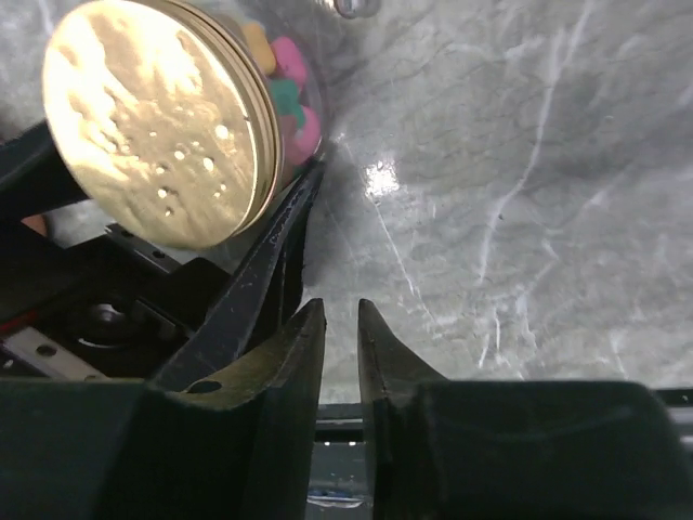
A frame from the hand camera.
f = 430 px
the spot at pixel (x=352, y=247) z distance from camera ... 219 millimetres
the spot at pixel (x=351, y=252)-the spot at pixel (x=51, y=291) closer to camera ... The spot at pixel (x=51, y=291)
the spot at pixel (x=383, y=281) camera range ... 224 millimetres
